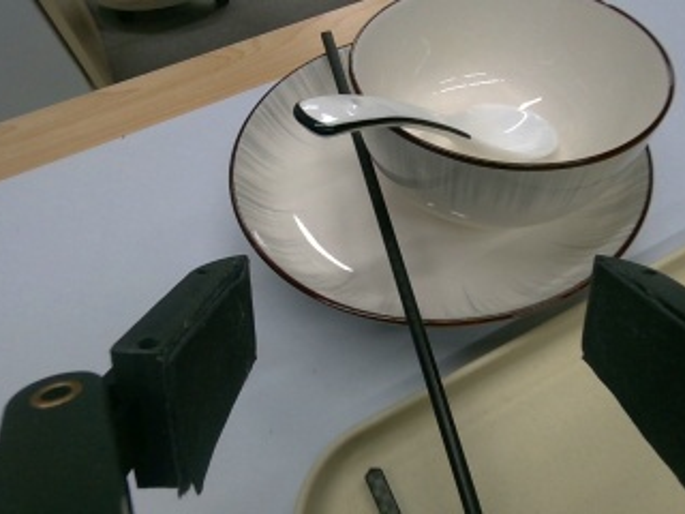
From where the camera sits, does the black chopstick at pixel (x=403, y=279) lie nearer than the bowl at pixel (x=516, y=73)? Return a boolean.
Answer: true
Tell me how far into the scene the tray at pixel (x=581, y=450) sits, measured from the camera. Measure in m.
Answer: about 0.151 metres
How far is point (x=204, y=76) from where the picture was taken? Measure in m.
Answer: about 0.344 metres
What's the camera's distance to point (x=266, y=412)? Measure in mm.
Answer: about 176 millimetres
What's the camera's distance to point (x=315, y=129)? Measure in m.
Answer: about 0.127 metres
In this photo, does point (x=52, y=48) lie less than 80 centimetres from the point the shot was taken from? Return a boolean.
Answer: false
